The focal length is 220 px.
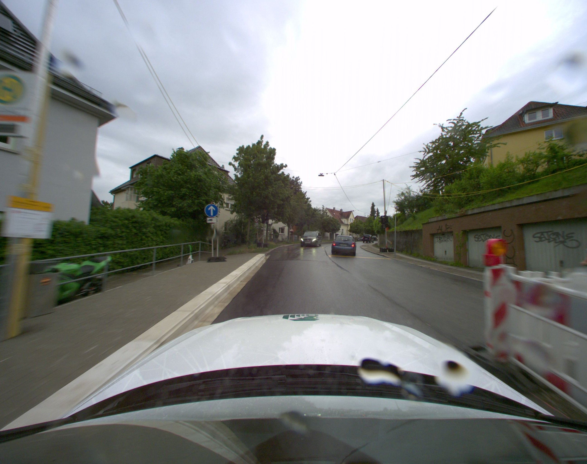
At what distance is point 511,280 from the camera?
90.4 inches

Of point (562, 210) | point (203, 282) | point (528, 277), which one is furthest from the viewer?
point (562, 210)

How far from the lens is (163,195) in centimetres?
1435

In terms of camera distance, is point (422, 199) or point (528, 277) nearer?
point (528, 277)

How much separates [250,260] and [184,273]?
361cm

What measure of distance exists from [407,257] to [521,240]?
6.54 m

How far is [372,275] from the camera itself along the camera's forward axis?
25.3 feet

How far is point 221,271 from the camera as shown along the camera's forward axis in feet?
23.8

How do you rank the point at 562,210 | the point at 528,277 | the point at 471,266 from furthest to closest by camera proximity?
the point at 471,266 > the point at 562,210 > the point at 528,277

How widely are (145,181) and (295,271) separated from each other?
15910mm

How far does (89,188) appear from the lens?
728cm

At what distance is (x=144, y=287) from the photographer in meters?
5.27

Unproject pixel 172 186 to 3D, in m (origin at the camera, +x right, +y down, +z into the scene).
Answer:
(-8.75, -3.03, 15.34)

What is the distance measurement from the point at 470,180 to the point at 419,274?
1069 cm

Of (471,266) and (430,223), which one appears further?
(430,223)

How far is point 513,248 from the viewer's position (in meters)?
9.13

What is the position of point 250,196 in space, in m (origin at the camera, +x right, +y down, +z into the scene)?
(-3.12, -2.24, 14.66)

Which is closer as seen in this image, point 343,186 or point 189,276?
point 189,276

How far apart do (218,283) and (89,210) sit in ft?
18.4

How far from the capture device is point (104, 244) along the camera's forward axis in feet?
24.1

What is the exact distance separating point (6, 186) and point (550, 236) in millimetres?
17248

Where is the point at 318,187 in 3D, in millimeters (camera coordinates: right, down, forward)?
(1777, -3661, 18850)

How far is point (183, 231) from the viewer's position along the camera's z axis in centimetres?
1399
